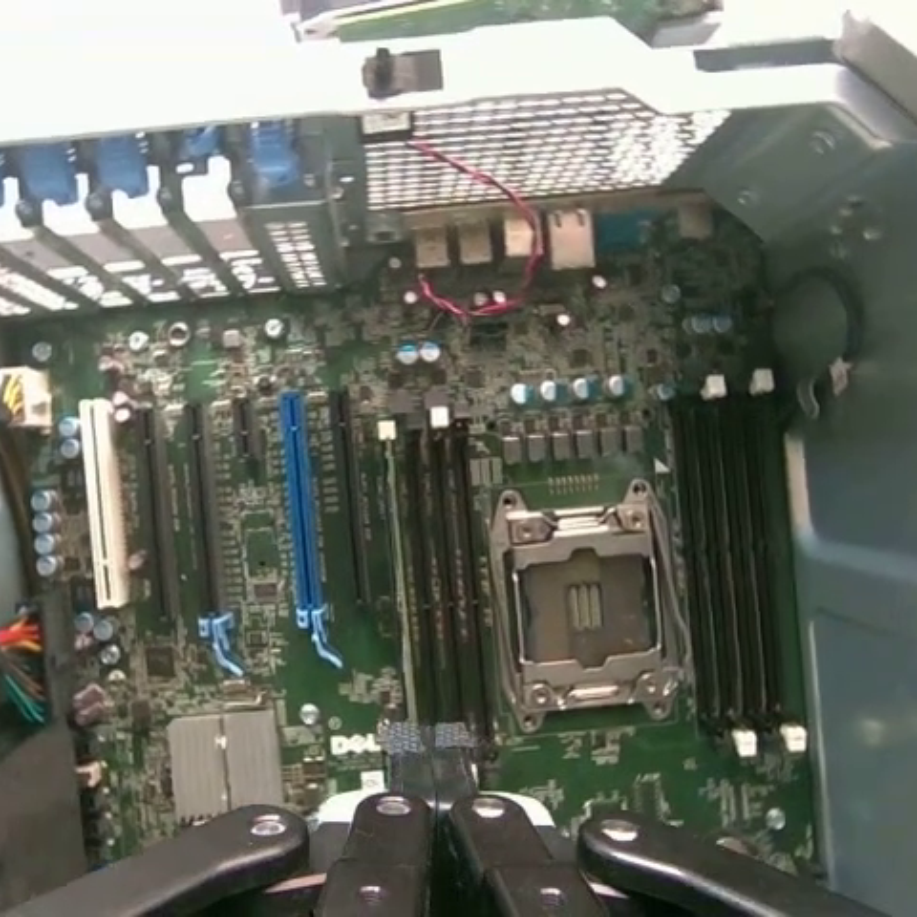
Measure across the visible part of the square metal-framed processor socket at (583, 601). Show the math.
True span: about 8.6 cm
Edge pixels: (574, 508), (594, 707)
Span in pixels = sqrt((594 - 574)^2 + (707 - 508)^2) = 200 px
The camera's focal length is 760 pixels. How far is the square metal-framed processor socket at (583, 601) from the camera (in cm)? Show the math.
Distance from the camera = focal length * true span / span in pixels = 760 * 8.6 / 200 = 32.7 cm
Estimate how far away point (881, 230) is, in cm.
25.0
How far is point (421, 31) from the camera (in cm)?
28.5
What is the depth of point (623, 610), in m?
0.324
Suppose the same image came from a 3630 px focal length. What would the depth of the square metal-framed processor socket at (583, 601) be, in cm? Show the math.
Distance from the camera = focal length * true span / span in pixels = 3630 * 8.6 / 200 = 156.1 cm
